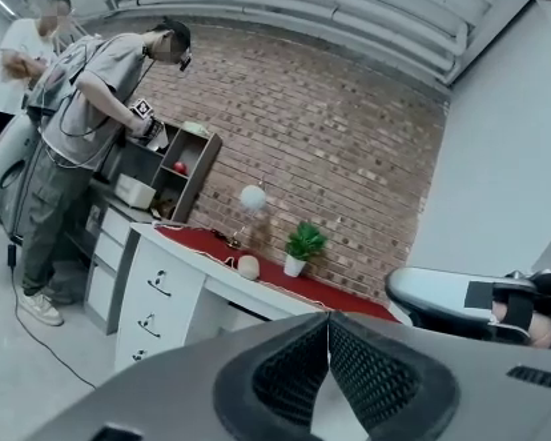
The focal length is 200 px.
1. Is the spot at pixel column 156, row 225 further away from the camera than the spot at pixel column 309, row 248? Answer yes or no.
no
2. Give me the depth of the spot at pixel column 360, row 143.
I'd say 48.1in.
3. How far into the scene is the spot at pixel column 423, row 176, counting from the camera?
The spot at pixel column 423, row 176 sits about 44.6in away.
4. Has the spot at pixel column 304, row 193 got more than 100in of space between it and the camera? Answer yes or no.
no
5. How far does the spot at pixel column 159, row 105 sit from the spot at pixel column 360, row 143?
I'd say 63.9in.
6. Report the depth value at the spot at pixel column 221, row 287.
The depth is 28.1in.
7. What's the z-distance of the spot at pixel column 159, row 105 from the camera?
Maybe 58.9in.
